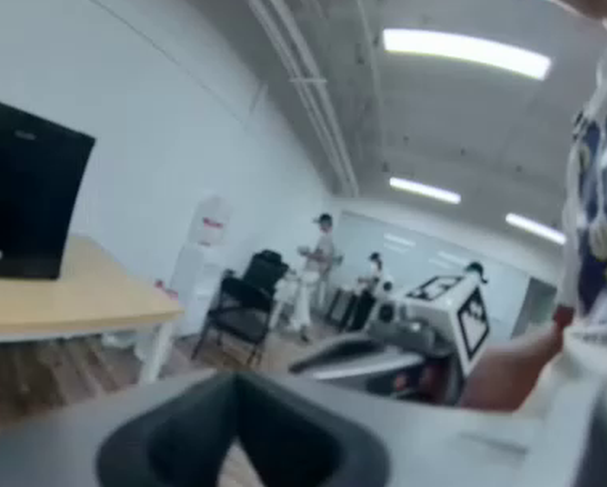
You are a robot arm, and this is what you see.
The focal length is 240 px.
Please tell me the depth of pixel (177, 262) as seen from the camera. around 1.89 metres
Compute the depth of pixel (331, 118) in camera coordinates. around 2.70 metres
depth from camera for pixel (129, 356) around 1.28 metres
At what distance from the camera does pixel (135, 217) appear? around 1.41 metres
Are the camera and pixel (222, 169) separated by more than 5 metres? no
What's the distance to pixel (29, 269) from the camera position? around 0.41 metres
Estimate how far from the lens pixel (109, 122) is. around 1.06 metres
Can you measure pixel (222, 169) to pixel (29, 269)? around 1.87 metres
